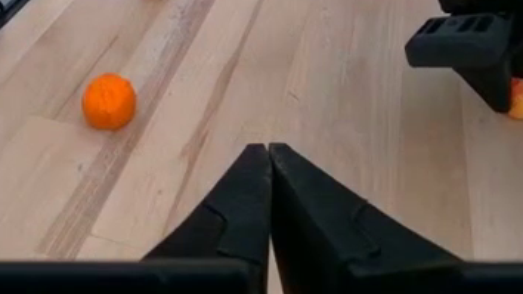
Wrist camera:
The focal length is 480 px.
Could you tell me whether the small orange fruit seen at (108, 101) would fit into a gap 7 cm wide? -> yes
